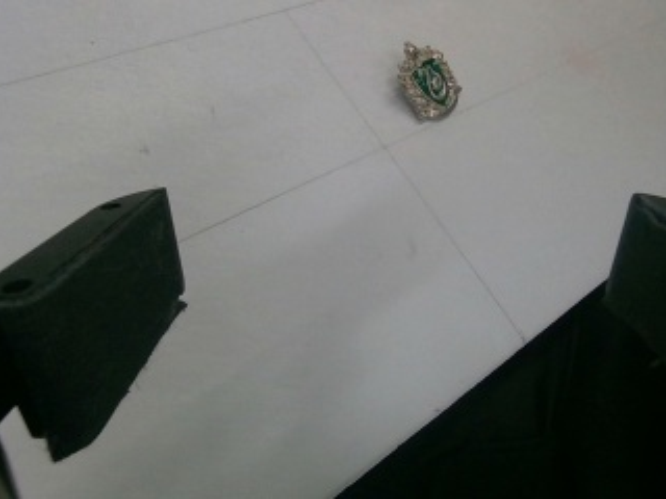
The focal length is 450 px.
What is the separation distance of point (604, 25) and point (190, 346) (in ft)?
1.024

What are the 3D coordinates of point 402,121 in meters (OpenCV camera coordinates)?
(0.034, -0.063, 0.220)

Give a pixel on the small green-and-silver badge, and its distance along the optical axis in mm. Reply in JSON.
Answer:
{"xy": [429, 80], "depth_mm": 220}

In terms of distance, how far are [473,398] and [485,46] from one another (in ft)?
0.638

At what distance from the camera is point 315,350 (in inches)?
6.67

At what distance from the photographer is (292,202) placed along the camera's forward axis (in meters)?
0.192

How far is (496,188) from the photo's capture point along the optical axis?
0.215 m

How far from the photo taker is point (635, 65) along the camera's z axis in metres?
0.272

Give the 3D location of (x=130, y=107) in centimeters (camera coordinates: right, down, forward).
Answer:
(-8.5, -6.0, 19.5)

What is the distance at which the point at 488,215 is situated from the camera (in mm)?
208

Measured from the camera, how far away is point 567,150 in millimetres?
234

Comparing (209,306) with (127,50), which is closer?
(209,306)

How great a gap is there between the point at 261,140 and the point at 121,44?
76mm

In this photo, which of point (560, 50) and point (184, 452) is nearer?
point (184, 452)

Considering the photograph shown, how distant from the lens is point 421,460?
0.161 m

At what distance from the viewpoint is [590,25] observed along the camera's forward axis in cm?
27.7

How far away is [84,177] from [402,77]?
14.5 centimetres

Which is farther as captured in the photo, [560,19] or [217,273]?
[560,19]
